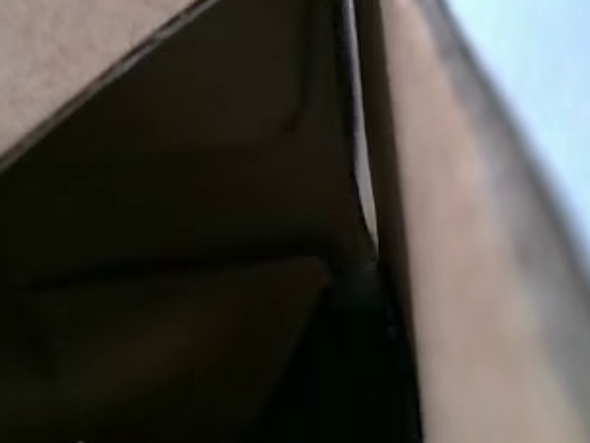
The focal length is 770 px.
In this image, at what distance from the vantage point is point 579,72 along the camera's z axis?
0.592ft

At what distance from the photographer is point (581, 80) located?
0.18 m

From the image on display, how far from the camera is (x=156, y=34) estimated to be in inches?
2.26

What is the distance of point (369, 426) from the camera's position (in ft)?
0.21

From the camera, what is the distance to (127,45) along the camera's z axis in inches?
2.17
